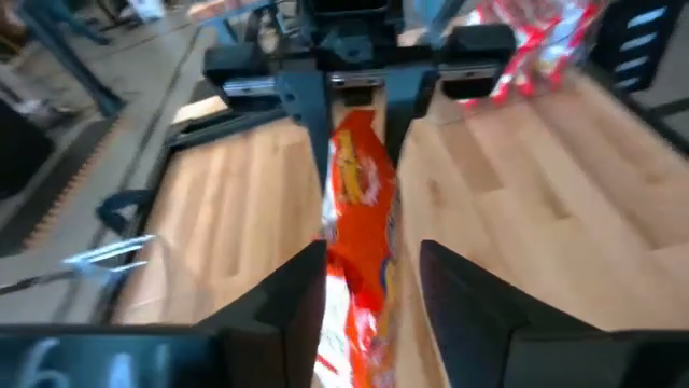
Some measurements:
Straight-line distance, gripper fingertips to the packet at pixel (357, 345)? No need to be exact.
0.04 meters
